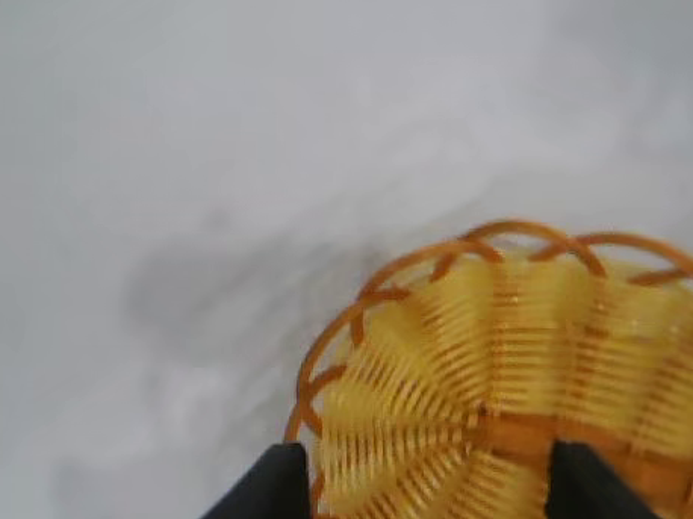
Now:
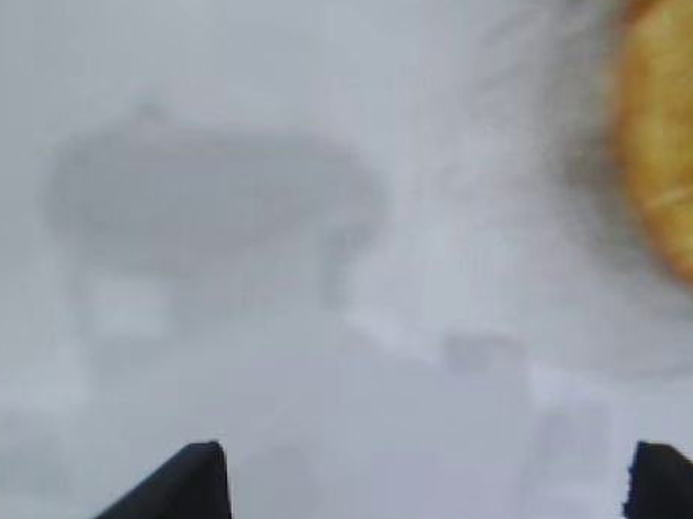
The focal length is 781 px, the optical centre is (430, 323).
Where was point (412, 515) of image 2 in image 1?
out of view
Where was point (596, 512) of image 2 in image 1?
out of view
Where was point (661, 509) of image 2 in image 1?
on the gripper
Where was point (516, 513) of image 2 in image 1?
out of view
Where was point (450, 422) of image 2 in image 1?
out of view
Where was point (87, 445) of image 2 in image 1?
out of view
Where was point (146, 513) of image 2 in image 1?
on the gripper
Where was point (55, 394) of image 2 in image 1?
out of view
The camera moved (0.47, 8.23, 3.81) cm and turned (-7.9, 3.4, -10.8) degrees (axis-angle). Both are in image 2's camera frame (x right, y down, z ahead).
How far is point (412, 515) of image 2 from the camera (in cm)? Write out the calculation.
Match in image 1: out of view, so can't triangulate
Depth by eye ≈ 22.8 cm
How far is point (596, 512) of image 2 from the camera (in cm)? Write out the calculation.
Match in image 1: out of view, so can't triangulate
Depth by eye ≈ 23.3 cm
